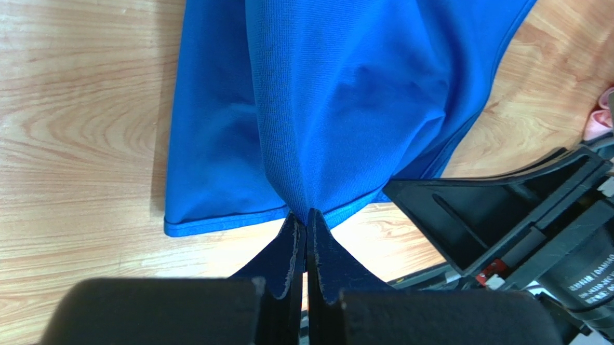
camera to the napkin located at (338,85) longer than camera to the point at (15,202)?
yes
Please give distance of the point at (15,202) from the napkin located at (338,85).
approx. 15.6 cm
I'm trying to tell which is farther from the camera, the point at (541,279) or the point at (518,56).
the point at (518,56)
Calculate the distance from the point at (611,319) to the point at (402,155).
approx. 15.0 cm
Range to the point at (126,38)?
approx. 12.7 cm
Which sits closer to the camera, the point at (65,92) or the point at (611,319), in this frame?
the point at (65,92)
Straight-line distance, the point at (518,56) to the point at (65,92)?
approx. 31.7 cm
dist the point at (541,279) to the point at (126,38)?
approx. 25.0 cm
